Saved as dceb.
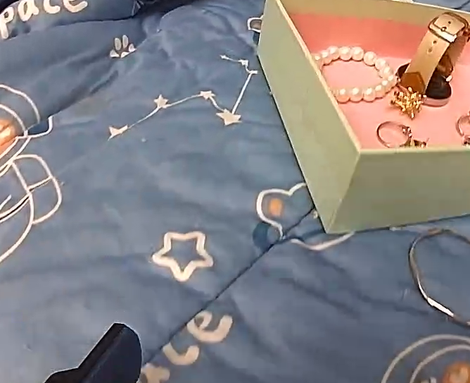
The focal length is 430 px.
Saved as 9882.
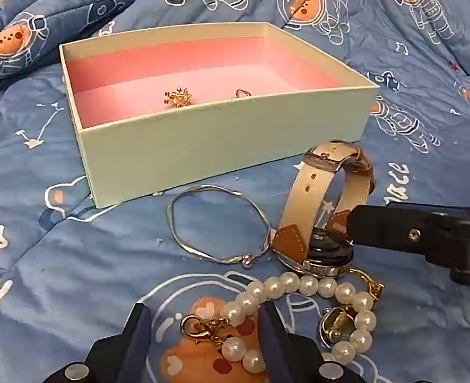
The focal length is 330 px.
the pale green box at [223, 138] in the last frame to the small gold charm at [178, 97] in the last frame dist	9 centimetres
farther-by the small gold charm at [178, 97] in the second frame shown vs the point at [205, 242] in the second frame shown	9 centimetres
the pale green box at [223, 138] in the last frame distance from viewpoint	17 centimetres
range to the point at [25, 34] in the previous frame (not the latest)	22 centimetres
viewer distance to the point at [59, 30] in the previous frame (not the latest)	23 centimetres
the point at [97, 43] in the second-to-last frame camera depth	24 centimetres
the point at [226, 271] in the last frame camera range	14 centimetres
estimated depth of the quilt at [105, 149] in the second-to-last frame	19 centimetres
